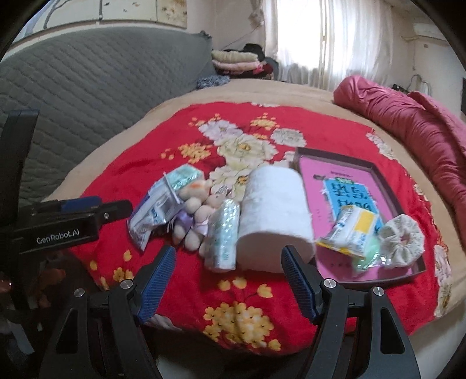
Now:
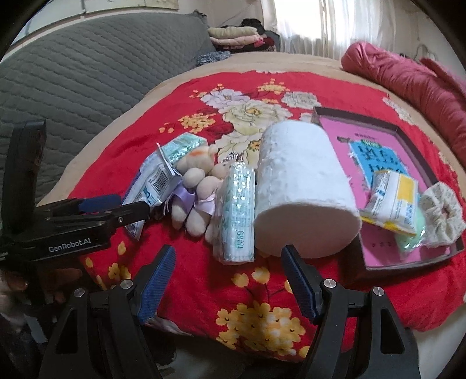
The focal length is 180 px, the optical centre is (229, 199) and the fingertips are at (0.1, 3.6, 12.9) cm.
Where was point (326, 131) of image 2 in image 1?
[301, 174]
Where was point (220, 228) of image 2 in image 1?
[212, 245]
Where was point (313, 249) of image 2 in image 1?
[276, 266]
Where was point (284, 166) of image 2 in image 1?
[260, 205]
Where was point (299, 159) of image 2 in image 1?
[272, 199]
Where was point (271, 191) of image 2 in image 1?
[249, 222]
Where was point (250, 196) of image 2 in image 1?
[235, 224]
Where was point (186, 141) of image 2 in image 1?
[187, 173]
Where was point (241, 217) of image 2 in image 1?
[227, 238]
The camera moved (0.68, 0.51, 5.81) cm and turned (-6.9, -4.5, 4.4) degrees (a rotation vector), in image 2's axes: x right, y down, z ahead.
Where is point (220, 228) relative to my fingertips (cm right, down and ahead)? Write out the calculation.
Match in image 1: (212, 245)
Lens distortion: small
Corrected for the turn = (212, 245) rotated by (6.9, 4.5, -4.4) degrees = (229, 223)
Parallax in x = 229 - 220 = 9 px, too small to triangulate
Estimated depth ≈ 13.5 cm
Right of the camera = (x - centre x) × depth / focal length = (220 - 229) × 13.5 / 180 = -0.7 cm
Down from the camera = (y - centre y) × depth / focal length = (228 - 199) × 13.5 / 180 = 2.2 cm
Offset = (right, down, depth) - fingertips = (-0.7, 2.2, 13.5) - (0.1, 3.6, 12.9) = (-0.8, -1.4, 0.6) cm
Is that point where the fingertips would close? maybe
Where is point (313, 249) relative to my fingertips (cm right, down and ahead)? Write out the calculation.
Match in image 1: (276, 266)
Lens distortion: too large to triangulate
Estimated depth ≈ 14.4 cm
Right of the camera ≈ 7.5 cm
Down from the camera ≈ 4.5 cm
Offset = (right, down, depth) - fingertips = (7.5, 4.5, 14.4) - (0.1, 3.6, 12.9) = (7.4, 0.9, 1.5) cm
Is that point where the fingertips would close? no
